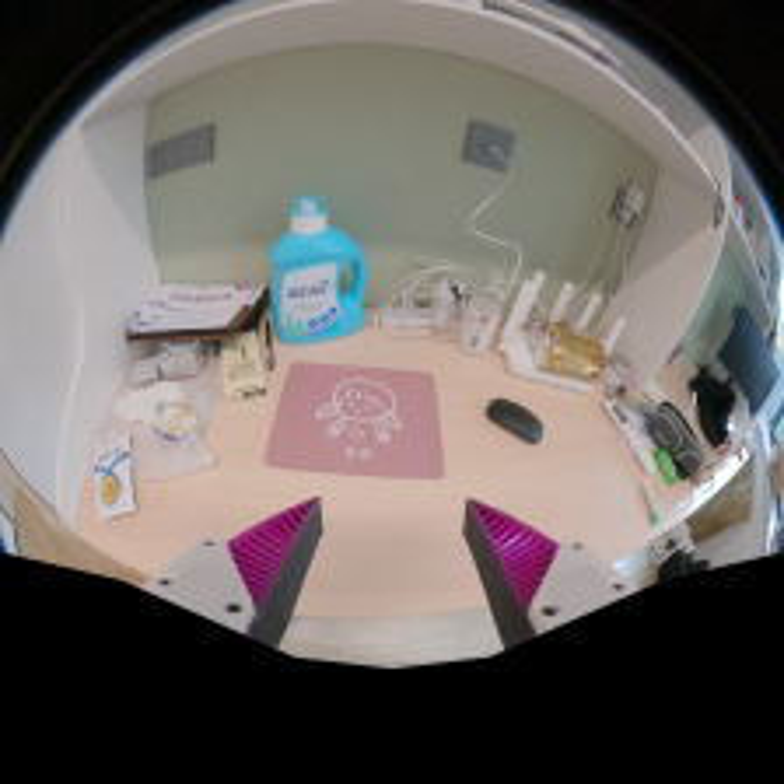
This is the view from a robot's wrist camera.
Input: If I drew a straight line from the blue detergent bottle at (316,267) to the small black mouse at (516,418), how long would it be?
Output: Close to 41.5 cm.
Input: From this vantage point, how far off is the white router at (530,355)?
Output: 58.9 cm from the camera.
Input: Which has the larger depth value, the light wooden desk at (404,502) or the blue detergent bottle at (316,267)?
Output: The blue detergent bottle is further away.
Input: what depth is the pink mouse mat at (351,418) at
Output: Depth: 47.6 cm.
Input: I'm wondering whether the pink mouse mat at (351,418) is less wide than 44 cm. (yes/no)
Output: Yes
